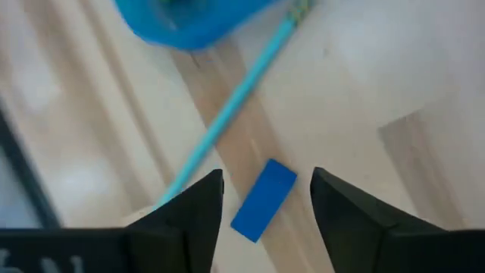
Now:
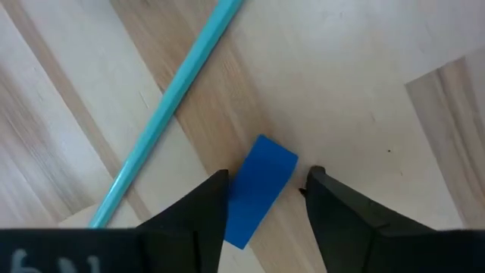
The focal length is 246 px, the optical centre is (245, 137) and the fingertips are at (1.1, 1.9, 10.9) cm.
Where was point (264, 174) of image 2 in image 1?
[274, 187]
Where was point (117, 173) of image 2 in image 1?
[171, 182]
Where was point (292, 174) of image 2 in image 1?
[292, 186]
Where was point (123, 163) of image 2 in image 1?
[176, 175]
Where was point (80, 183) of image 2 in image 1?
[144, 189]
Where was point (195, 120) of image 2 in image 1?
[228, 148]
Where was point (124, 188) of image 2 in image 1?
[178, 191]
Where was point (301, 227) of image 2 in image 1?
[302, 229]
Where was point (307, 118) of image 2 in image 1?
[306, 151]
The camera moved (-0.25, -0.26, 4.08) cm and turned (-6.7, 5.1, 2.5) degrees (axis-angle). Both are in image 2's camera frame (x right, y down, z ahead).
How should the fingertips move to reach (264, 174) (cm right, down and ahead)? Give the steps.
In image 1: (274, 187)
Lens distortion: small
Corrected for the turn = (274, 187) rotated by (6.7, -5.1, -2.5) degrees = (253, 157)
Parallax in y = 157 - 174 = -17 px
Pixels from centre = 157 - 137 = 20 px
Depth = (focal length * move down - pixels from centre * move ahead) / parallax = (246 * (-0.26) - 20 * 4.08) / (-17) = (-63.96 - 81.6) / (-17) = -145.56 / (-17) = 8.6 cm
Right of the camera = (x - centre x) * depth / focal length = (264 - 245) * 8.6 / 246 = 0.7 cm
Down from the camera = (y - centre y) * depth / focal length = (174 - 137) * 8.6 / 246 = 1.3 cm
Offset = (right, down, depth) - fingertips = (0.7, 1.3, 8.6) - (1.1, 1.9, 10.9) = (-0.4, -0.6, -2.3) cm
Is that point where the fingertips would close? maybe
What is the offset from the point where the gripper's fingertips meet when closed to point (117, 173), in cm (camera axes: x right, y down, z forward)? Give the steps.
In image 1: (171, 182)
Lens distortion: small
Corrected for the turn = (171, 182) rotated by (6.7, -5.1, -2.5) degrees = (149, 157)
Parallax in x = 149 - 117 = 32 px
Pixels from centre = 149 - 245 = -96 px
Depth = (focal length * move right - pixels from centre * move ahead) / parallax = (246 * (-0.25) - (-96) * 4.08) / 32 = (-61.5 - (-391.68)) / 32 = 330.18 / 32 = 10.3 cm
Right of the camera = (x - centre x) * depth / focal length = (117 - 245) * 10.3 / 246 = -5.4 cm
Down from the camera = (y - centre y) * depth / focal length = (173 - 137) * 10.3 / 246 = 1.5 cm
Offset = (right, down, depth) - fingertips = (-5.4, 1.5, 10.3) - (1.1, 1.9, 10.9) = (-6.5, -0.4, -0.6) cm
Is that point where the fingertips would close? no
